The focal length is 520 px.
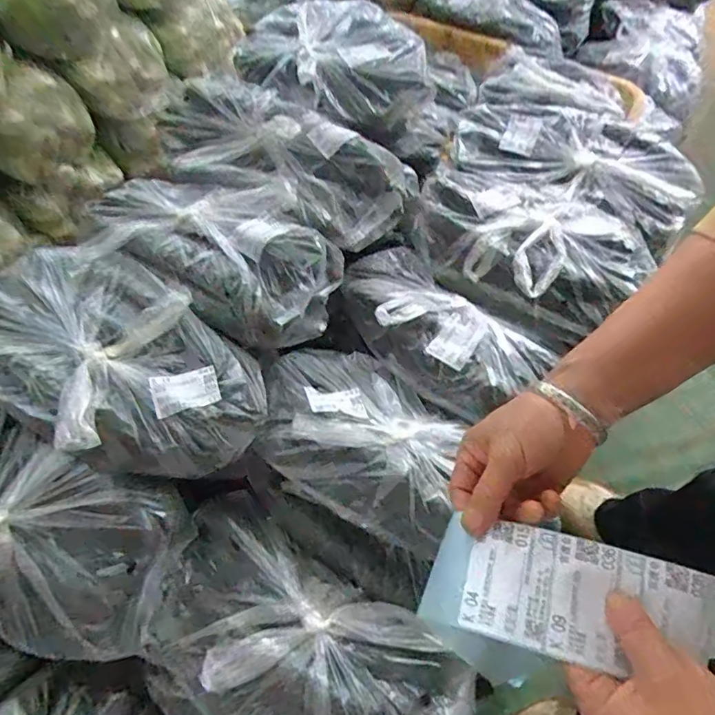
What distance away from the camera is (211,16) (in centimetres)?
111.5

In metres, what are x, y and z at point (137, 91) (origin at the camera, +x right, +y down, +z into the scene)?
(-0.432, -0.522, 1.013)

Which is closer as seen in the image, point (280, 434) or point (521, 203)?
point (280, 434)

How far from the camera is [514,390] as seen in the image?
1.990 feet

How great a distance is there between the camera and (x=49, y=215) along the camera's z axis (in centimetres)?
101.8

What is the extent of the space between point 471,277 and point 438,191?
0.446ft

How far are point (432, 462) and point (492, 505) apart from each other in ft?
0.713

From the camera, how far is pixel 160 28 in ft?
3.381

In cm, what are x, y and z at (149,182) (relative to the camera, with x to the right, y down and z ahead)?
(-27.8, -23.3, 68.9)

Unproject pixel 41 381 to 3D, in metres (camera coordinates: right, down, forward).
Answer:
(-0.328, 0.025, 0.537)

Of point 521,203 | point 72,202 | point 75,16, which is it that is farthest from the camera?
point 72,202

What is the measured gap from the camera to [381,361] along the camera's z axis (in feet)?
2.127

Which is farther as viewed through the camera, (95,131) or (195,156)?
(95,131)

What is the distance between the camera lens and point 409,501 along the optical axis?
0.532 meters

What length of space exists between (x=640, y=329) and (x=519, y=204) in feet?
1.284

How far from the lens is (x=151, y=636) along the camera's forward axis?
21.30 inches

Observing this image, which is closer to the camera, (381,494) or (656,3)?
(381,494)

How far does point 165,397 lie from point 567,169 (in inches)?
25.16

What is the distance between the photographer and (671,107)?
1424 millimetres

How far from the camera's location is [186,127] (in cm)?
73.2

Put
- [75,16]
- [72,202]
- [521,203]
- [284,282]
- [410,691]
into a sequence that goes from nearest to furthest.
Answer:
[410,691] < [284,282] < [521,203] < [75,16] < [72,202]

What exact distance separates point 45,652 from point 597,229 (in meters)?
0.810

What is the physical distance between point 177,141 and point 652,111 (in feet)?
3.903
